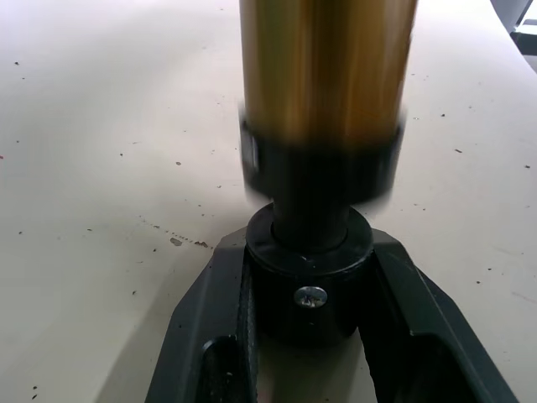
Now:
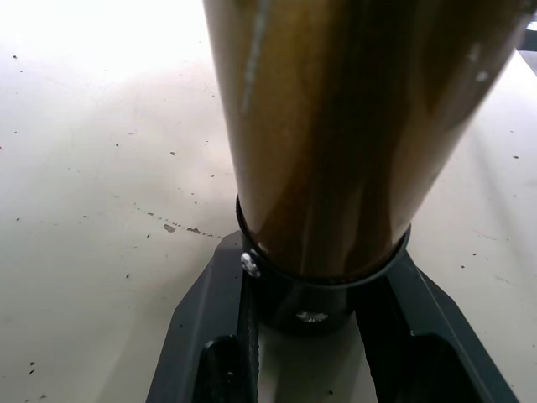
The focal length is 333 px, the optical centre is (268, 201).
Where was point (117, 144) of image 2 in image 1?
[121, 154]
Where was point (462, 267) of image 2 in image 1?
[478, 282]
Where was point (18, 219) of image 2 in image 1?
[20, 232]
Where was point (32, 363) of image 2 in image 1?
[34, 388]
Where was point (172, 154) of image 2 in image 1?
[178, 164]
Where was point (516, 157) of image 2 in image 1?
[528, 167]
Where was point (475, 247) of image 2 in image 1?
[490, 261]
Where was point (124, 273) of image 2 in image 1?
[129, 290]
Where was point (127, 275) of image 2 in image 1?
[134, 292]
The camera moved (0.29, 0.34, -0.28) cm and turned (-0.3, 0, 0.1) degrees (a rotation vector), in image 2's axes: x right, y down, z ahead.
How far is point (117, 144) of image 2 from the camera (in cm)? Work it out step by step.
Match in image 1: (121, 154)
Lens distortion: small
Without the rotation = (121, 154) rotated by (0.3, 0, -0.1) degrees = (121, 152)
Shift in y = 152 − 144 = 8 px, too small to triangulate
Estimated depth ≈ 13.2 cm
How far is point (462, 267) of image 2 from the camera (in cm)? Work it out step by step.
Match in image 1: (478, 282)
Lens distortion: small
Without the rotation = (478, 282) rotated by (0.3, 0, -0.1) degrees = (478, 280)
Shift in x = 478 − 462 = 16 px
Pixels from centre = 478 − 268 = 210 px
Depth = (focal length × move right − pixels from centre × move ahead) ÷ shift = (333 × 0.29 − 210 × (-0.28)) ÷ 16 = (96.57 − (-58.8)) ÷ 16 = 155.37 ÷ 16 = 9.7 cm
